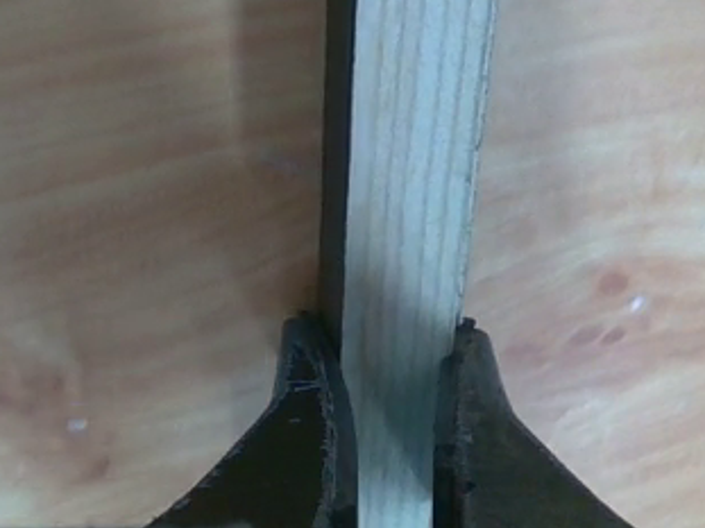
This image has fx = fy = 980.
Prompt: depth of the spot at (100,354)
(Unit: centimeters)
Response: 15 centimeters

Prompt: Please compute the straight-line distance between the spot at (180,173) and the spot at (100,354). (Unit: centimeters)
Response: 3 centimeters

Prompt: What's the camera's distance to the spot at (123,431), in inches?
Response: 6 inches

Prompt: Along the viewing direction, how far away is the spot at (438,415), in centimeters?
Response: 11 centimeters

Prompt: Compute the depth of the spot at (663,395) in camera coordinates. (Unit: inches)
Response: 7 inches

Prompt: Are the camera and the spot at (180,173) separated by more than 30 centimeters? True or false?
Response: false

